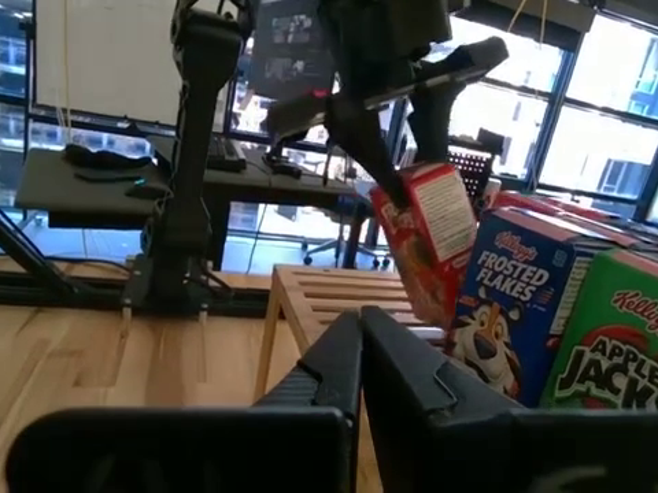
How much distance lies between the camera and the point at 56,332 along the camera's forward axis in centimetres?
56.3

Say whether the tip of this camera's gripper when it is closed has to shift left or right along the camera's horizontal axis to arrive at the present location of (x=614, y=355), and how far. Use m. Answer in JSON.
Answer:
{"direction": "right", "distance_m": 0.117}

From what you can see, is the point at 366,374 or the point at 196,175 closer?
the point at 366,374

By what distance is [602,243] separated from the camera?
22.3 centimetres

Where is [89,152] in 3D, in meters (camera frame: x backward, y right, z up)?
(-1.227, -0.671, 0.263)

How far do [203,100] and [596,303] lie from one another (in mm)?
494

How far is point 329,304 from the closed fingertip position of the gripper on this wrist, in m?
0.293

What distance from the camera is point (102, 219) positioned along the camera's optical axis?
923mm

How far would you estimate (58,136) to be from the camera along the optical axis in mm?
2997

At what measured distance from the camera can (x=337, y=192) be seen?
120.3 cm

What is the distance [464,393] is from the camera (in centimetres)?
6.4

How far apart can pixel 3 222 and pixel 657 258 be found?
696 millimetres

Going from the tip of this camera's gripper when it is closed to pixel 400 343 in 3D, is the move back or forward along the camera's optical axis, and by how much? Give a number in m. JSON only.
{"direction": "back", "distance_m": 0.028}

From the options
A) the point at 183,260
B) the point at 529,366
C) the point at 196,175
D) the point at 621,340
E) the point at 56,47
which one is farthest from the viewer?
the point at 56,47

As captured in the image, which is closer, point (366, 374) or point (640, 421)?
point (640, 421)

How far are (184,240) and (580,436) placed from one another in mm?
642

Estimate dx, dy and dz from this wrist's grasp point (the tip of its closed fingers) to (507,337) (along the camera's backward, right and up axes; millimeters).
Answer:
(-138, 90, -32)

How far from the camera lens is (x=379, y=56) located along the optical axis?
302 mm

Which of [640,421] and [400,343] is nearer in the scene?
[640,421]

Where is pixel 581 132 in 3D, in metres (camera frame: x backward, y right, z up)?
(-4.241, 2.405, 1.090)

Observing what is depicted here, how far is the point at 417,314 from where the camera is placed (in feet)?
1.185

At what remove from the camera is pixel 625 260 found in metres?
0.201

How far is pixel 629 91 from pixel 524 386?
16.693 ft

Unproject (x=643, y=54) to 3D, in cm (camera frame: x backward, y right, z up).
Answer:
(-413.9, 292.2, 179.1)

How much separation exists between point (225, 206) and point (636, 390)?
961mm

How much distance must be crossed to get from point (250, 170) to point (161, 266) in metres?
0.557

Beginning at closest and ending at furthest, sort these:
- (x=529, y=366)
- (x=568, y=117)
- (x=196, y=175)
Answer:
(x=529, y=366) → (x=196, y=175) → (x=568, y=117)
